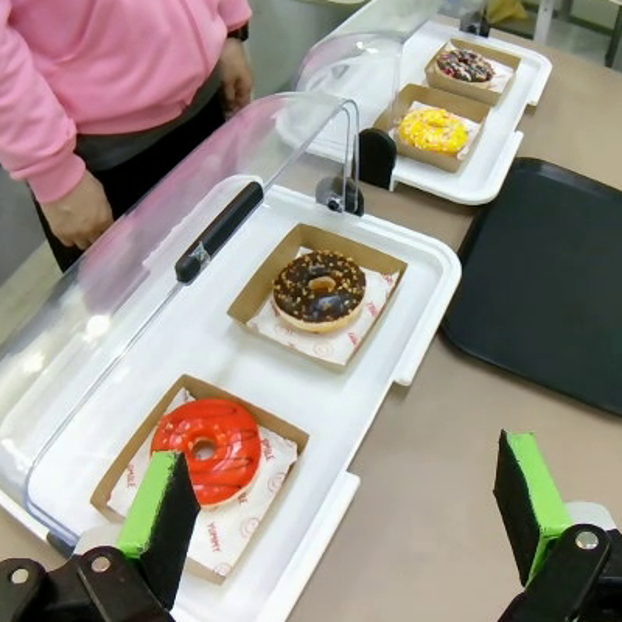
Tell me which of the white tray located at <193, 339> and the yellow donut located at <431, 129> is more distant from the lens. The yellow donut
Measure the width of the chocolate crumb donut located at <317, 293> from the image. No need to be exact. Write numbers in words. Four inches
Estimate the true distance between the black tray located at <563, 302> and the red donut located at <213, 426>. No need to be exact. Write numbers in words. Fifteen inches
